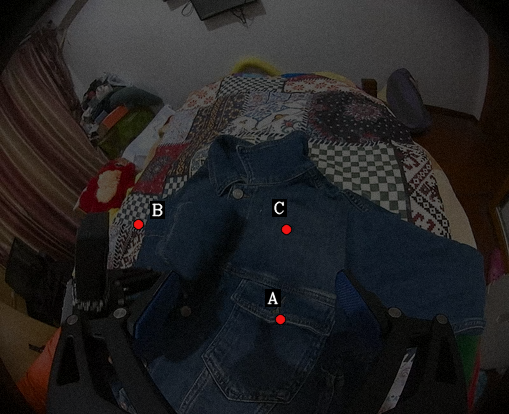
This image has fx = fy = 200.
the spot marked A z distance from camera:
20.0 cm
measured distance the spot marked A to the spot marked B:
44.8 cm
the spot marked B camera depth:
46.5 cm
